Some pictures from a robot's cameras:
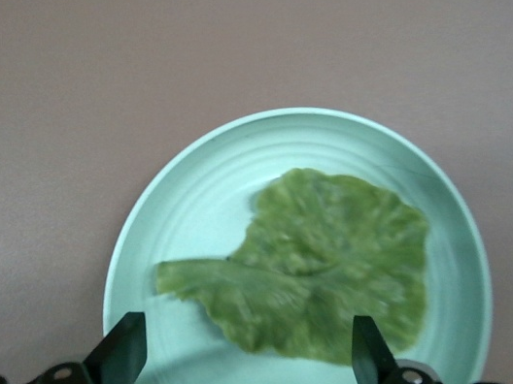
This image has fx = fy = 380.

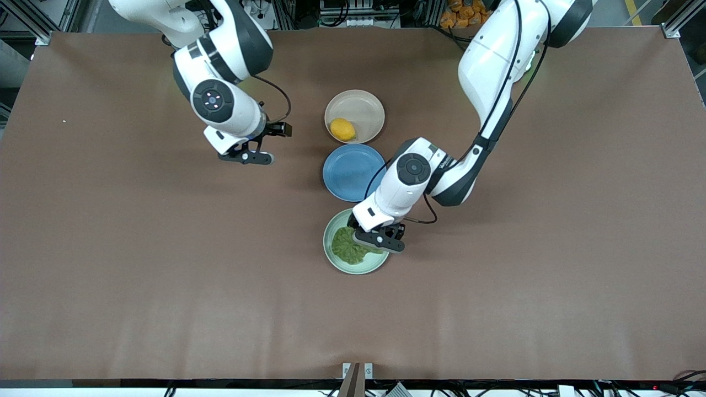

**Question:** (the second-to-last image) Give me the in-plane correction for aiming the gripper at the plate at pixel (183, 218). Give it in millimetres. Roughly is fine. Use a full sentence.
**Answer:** Getting the TCP in line with the plate at pixel (183, 218) takes 35 millimeters left and 47 millimeters up.

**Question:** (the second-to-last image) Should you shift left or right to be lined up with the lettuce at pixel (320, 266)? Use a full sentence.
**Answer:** To reach the lettuce at pixel (320, 266), the hand has to go right.

